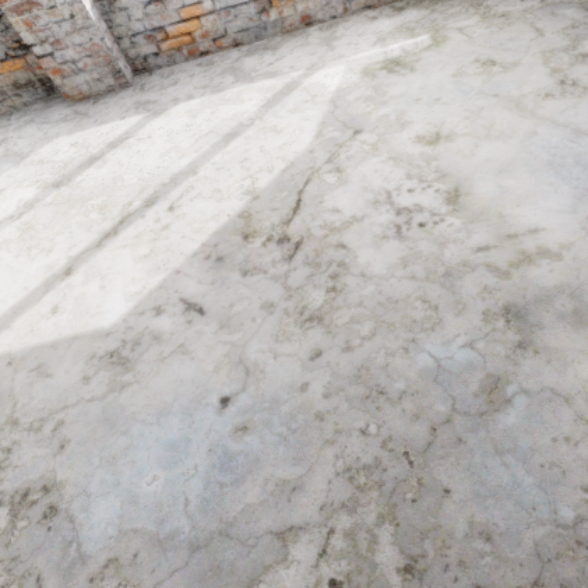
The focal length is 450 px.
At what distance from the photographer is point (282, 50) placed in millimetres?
3973

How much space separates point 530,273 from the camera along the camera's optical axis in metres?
1.92

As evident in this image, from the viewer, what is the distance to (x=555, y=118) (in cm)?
251

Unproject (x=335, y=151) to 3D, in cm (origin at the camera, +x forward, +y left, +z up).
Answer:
(288, -28, 90)

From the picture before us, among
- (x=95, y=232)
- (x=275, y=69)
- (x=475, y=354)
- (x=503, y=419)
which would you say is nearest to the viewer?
(x=503, y=419)

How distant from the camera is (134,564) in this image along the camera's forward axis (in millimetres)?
1651

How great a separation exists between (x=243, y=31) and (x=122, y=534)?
4044 mm

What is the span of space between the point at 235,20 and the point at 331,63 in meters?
1.08

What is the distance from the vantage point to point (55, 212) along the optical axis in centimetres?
328

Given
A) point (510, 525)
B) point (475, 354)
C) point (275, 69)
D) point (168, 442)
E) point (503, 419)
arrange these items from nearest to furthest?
point (510, 525), point (503, 419), point (475, 354), point (168, 442), point (275, 69)

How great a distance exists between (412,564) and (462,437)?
1.52ft

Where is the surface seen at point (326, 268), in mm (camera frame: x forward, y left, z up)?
(2278, -175, 125)

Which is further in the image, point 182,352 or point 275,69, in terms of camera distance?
point 275,69

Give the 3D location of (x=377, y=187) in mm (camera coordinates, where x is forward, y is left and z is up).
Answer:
(2553, -493, 606)

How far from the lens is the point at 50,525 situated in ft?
6.06

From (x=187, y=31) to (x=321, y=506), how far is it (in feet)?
13.5

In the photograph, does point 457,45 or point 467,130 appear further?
point 457,45

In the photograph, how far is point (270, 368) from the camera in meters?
2.01

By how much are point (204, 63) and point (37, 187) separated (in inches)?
70.9

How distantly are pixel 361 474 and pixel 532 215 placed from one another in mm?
1501

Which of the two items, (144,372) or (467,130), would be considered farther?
(467,130)

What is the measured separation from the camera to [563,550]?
50.1 inches

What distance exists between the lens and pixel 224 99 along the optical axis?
3686 millimetres
